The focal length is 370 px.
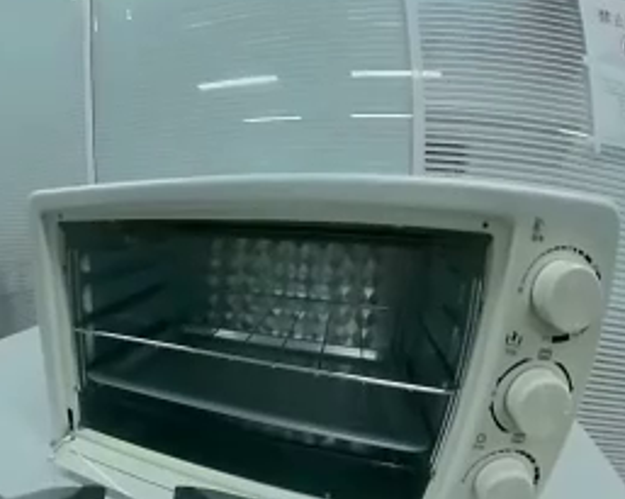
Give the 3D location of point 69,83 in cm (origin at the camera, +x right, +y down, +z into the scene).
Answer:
(-88.1, -70.7, 119.7)

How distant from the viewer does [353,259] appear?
47.7 centimetres

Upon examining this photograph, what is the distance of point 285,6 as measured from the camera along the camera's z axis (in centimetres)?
111.5

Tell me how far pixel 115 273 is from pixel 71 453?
19.4 cm

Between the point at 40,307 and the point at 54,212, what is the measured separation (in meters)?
0.089

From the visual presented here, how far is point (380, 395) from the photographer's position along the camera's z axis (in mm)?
367

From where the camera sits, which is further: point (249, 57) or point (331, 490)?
point (249, 57)

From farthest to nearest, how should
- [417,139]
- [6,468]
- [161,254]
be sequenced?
[417,139]
[161,254]
[6,468]

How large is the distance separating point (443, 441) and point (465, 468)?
24 millimetres

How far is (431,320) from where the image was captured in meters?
0.359

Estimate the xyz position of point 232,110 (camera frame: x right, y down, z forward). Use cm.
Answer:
(-22.9, -44.7, 116.3)

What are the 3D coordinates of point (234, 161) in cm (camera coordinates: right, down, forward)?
(-23.4, -28.4, 118.0)

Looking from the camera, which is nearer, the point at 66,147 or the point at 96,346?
the point at 96,346

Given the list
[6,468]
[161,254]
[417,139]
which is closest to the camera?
[6,468]

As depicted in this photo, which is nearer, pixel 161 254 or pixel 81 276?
pixel 81 276

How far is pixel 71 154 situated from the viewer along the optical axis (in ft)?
4.021

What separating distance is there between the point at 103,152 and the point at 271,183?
49.80 inches

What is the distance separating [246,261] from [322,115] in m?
0.773

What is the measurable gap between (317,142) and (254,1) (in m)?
0.504

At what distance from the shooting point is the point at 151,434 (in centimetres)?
30.7

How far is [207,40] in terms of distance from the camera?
114.4 centimetres

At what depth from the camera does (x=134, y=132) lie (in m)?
1.197

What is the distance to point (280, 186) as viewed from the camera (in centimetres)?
23.3
